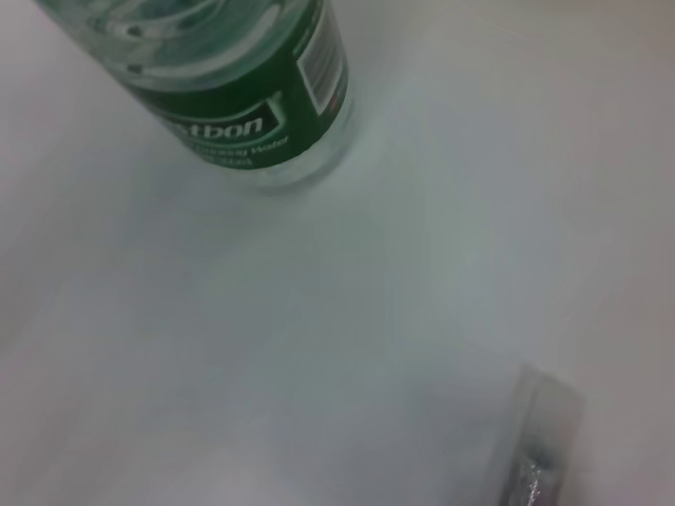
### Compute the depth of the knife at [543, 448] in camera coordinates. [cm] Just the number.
18.8

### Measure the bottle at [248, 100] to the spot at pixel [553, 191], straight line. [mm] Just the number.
106

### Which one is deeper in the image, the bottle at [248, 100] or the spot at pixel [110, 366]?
spot at pixel [110, 366]

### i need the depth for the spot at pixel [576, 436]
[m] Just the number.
0.190

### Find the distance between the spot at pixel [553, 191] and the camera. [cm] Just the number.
20.6

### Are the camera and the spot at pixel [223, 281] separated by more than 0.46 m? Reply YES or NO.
NO

